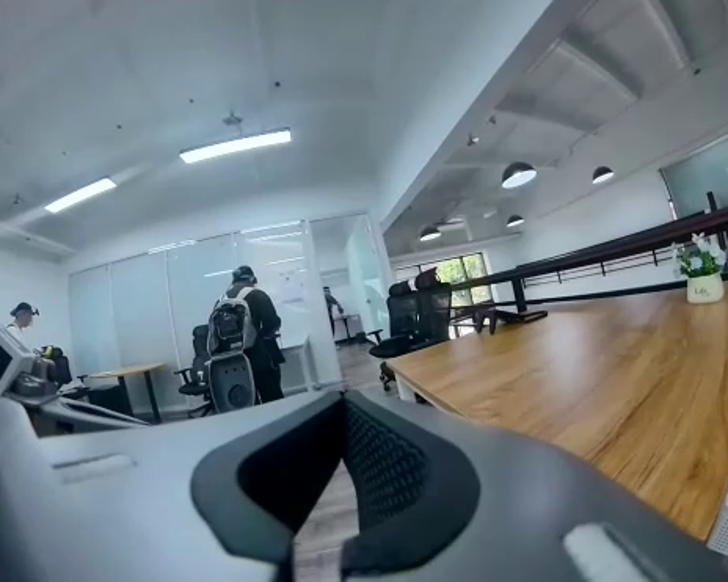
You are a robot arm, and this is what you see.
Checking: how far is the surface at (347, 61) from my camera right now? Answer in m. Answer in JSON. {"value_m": 2.112}
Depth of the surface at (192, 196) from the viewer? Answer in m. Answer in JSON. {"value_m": 3.075}
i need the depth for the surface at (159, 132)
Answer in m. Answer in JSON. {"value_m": 2.147}
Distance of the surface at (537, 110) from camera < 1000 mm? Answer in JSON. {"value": false}
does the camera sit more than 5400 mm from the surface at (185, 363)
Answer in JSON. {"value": false}
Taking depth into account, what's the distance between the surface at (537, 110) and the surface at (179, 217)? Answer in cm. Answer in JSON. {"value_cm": 655.5}
